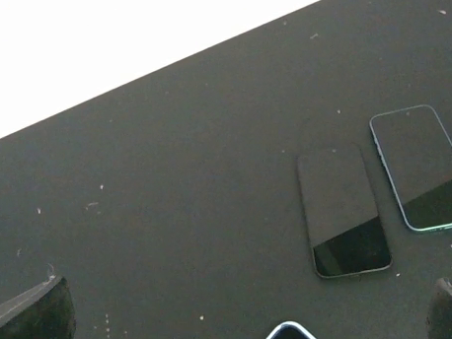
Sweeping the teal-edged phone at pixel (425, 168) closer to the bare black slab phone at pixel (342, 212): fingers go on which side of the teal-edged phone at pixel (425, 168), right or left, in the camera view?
Right.

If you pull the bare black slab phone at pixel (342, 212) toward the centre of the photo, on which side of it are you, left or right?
Left.

